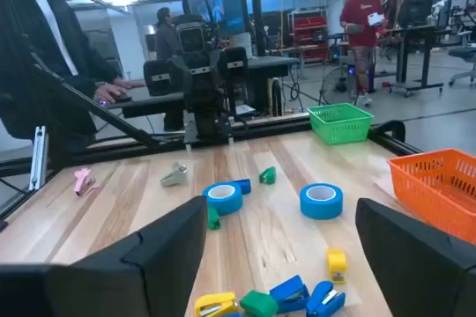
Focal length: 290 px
1. Side of the orange bin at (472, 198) with respect to the end effector: left or right?
Right
2. How far away along the pointing direction is the orange bin from the gripper fingertips? Answer in inches. No need to be exact.
Approx. 10 in
